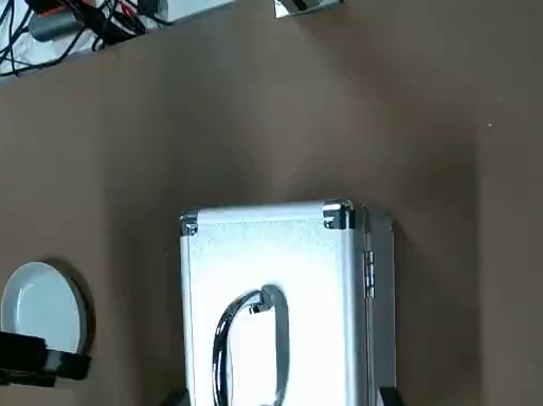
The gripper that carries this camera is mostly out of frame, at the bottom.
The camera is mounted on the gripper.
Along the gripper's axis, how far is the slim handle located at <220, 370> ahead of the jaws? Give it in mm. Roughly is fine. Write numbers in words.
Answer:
one hundred twenty-two millimetres
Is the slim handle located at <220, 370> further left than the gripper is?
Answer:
yep
